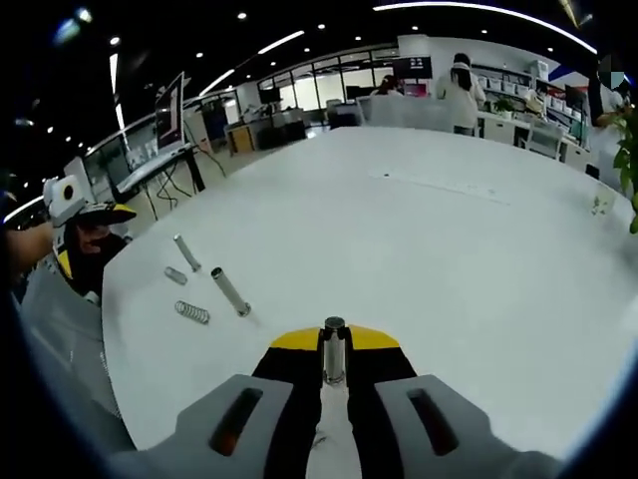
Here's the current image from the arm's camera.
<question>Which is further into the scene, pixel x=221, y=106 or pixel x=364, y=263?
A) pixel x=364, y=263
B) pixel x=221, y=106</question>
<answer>B)</answer>
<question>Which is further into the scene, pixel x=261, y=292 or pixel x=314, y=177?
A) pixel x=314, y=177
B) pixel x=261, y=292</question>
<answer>A)</answer>
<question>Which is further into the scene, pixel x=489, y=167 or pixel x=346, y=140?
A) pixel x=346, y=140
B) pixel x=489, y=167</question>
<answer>A)</answer>
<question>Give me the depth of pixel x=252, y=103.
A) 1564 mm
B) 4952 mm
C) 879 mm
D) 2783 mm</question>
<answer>B)</answer>
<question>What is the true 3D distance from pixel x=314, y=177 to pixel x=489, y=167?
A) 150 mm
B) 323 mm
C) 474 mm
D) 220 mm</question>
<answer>C)</answer>
